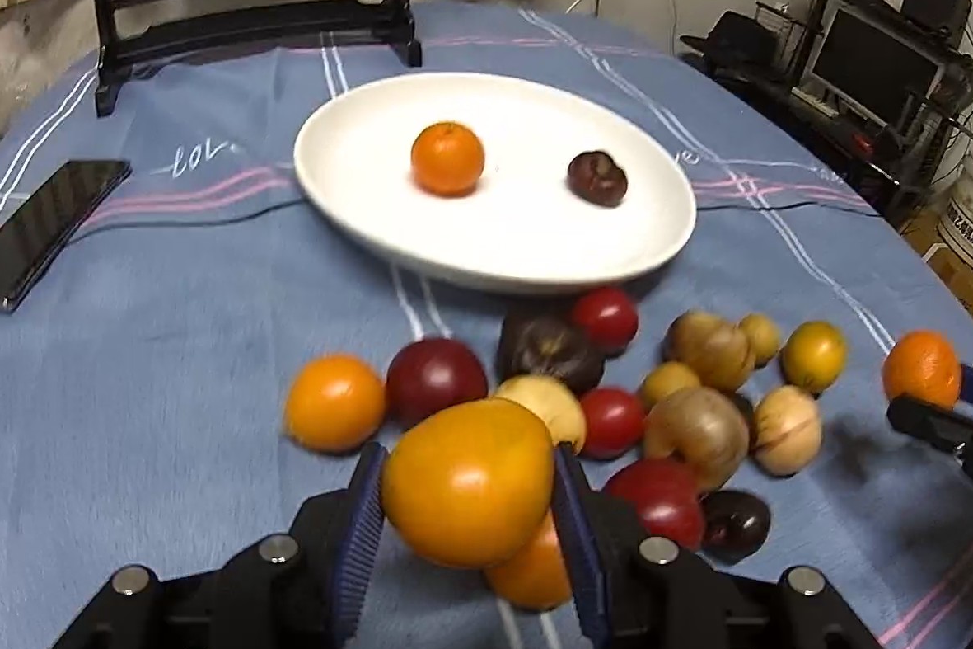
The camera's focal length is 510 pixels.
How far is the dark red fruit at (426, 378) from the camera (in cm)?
19.1
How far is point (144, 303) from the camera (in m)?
0.222
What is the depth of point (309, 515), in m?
0.086
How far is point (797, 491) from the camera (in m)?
0.191
